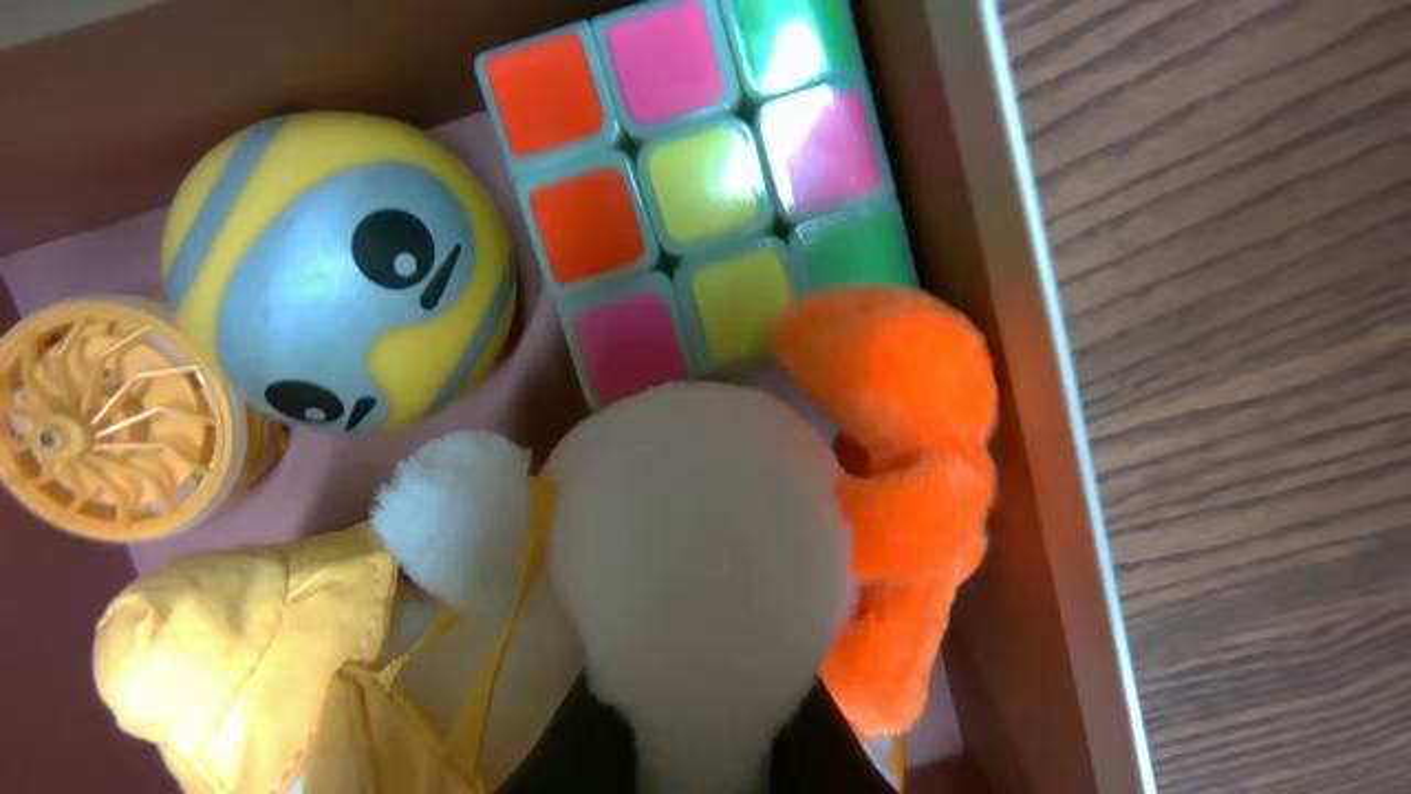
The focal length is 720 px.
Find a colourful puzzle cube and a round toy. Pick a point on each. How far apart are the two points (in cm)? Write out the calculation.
Colourful puzzle cube: pixel (532, 117), depth: about 11.0 cm
Round toy: pixel (340, 274), depth: about 11.5 cm
Offset in the image plane: about 4.0 cm
Depth offset = 11.5 - 11.0 = 0.5 cm
Distance = sqrt(offset in the image plane^2 + depth offset^2) = sqrt(4.0^2 + 0.5^2) = 4.0 cm
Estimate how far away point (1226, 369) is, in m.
0.174
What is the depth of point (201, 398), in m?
0.143
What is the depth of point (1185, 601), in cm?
18.4
